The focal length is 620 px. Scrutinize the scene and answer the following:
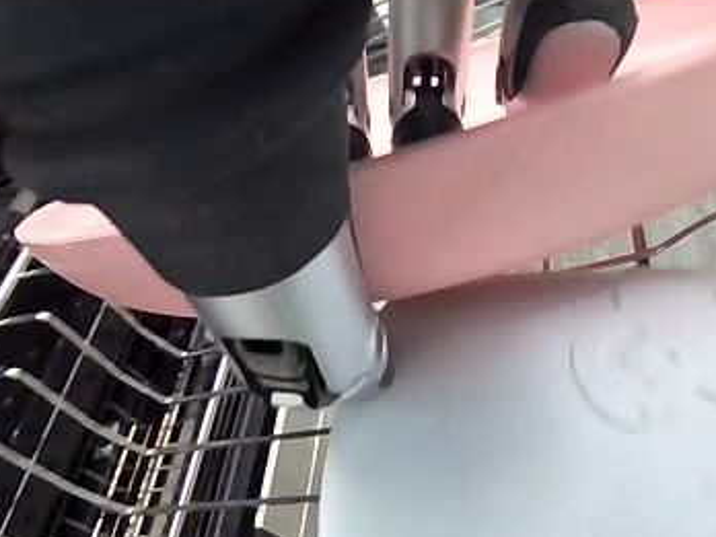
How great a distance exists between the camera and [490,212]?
85mm

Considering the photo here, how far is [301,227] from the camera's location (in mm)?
67

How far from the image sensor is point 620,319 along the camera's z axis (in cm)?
9.7

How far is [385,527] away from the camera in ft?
0.304

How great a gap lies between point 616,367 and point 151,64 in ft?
0.254

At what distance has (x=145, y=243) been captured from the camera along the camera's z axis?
65 millimetres

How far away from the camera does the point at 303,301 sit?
77 millimetres

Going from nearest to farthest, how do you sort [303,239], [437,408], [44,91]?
[44,91] → [303,239] → [437,408]

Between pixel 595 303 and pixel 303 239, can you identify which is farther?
pixel 595 303

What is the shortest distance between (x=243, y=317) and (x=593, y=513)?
2.14 inches

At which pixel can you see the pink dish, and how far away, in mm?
(700,114), 79 mm

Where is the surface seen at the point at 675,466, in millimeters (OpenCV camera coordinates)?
(43, 27, 88)

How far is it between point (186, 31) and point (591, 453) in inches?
3.03

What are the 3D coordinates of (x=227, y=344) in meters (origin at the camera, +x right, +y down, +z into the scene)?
(-0.018, 0.010, 0.084)

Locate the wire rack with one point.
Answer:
(23, 507)

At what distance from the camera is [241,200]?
6.1 cm

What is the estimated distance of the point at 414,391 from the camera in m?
0.101

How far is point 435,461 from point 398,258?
0.104 ft

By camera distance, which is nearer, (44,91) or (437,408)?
(44,91)
